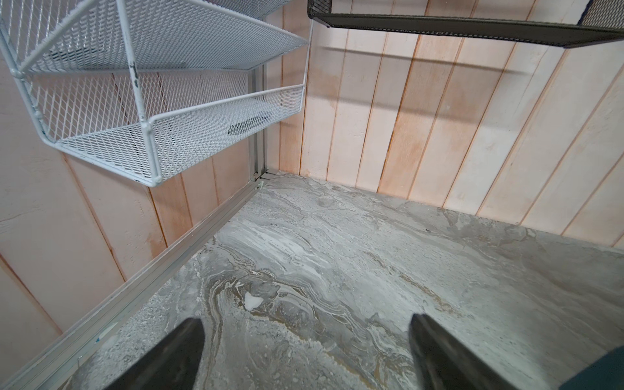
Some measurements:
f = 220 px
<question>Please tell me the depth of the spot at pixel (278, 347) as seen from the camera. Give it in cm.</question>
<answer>20cm</answer>
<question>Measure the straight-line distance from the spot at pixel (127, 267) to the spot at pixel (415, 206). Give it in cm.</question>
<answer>47cm</answer>
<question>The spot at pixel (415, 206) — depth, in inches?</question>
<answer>17in</answer>
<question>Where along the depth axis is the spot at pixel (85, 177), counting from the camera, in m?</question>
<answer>0.23m</answer>
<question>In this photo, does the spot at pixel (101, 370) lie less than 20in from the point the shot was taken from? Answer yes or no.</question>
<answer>yes</answer>
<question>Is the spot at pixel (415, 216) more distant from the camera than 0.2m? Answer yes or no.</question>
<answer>yes</answer>
